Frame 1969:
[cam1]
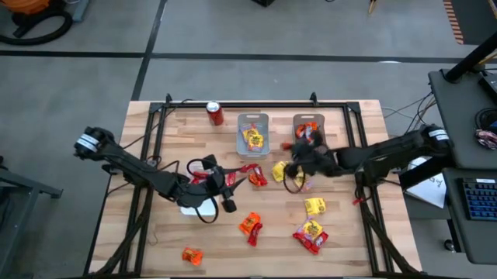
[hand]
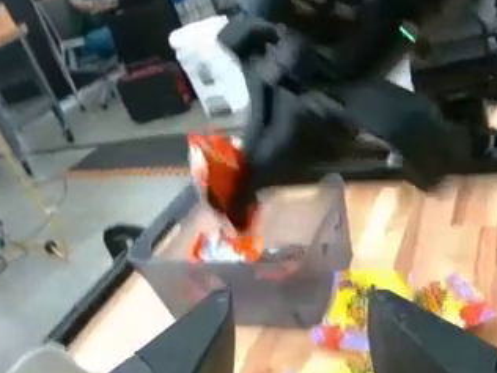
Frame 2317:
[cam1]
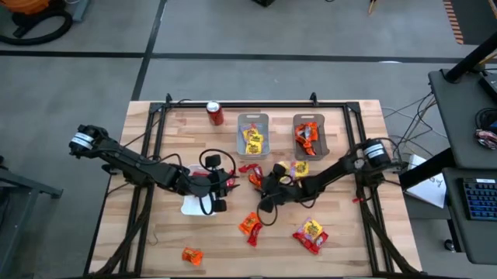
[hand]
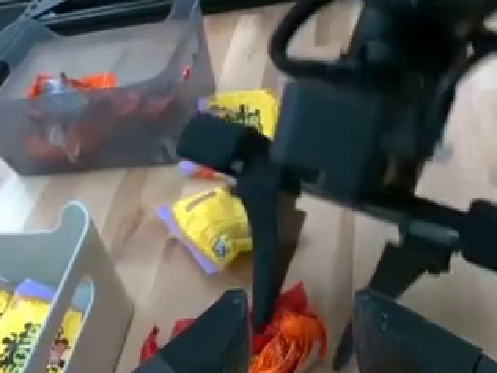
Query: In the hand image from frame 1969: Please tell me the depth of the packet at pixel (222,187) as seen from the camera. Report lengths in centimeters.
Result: 30.5 centimeters
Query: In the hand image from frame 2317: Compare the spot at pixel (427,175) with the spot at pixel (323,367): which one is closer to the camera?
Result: the spot at pixel (323,367)
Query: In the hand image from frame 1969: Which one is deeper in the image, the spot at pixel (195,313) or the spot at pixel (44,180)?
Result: the spot at pixel (44,180)
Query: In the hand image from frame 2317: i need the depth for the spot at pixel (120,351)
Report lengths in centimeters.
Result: 30.3 centimeters
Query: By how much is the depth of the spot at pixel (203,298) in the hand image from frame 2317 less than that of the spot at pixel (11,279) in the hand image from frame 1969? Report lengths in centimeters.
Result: 236.0 centimeters
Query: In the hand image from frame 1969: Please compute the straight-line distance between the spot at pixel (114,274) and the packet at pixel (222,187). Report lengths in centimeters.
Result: 35.1 centimeters
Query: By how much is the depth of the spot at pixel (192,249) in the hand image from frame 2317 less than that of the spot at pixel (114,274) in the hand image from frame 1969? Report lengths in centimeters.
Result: 28.1 centimeters
